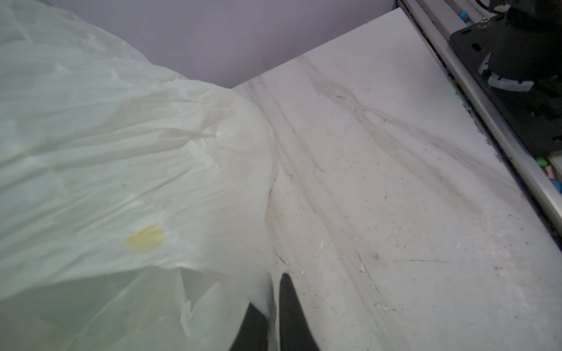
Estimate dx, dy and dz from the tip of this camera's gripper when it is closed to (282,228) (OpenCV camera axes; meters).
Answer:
(0.009, 0.019, 0.170)

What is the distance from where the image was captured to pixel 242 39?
0.488m

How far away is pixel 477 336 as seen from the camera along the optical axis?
0.149 meters

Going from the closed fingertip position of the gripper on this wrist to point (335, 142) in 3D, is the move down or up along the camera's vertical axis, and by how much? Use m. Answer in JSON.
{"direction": "up", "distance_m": 0.094}

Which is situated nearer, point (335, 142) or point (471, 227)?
point (471, 227)

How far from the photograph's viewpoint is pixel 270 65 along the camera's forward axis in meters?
0.533

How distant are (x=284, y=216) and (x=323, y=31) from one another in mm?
432

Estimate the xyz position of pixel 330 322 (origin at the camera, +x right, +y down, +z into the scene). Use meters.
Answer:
(0.054, 0.137, 0.193)

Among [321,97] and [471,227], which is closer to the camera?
[471,227]

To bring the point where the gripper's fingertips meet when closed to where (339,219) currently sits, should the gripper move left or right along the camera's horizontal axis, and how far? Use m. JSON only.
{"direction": "right", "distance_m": 0.077}

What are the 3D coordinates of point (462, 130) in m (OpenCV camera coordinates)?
(0.211, -0.045, 0.223)

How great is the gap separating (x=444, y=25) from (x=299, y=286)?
415 millimetres

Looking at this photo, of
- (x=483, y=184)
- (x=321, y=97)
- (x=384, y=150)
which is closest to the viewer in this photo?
(x=483, y=184)

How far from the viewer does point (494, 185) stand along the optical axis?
18.7cm

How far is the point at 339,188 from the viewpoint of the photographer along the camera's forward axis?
0.255 metres

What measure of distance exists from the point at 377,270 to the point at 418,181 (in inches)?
4.01

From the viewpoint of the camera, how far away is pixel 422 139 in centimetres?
23.8

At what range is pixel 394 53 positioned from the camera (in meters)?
0.326

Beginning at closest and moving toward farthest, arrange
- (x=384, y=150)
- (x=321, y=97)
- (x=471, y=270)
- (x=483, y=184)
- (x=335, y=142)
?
(x=471, y=270) → (x=483, y=184) → (x=384, y=150) → (x=335, y=142) → (x=321, y=97)

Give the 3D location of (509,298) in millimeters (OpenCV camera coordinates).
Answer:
(178, 90, 150)

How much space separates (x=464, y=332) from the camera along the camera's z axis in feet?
0.501

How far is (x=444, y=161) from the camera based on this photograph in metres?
0.216

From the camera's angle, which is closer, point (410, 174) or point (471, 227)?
point (471, 227)

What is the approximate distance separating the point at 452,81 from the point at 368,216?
209 millimetres

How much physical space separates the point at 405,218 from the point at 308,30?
45.1 cm

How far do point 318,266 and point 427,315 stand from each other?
9.9cm

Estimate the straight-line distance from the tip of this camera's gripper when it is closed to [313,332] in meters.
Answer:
0.144
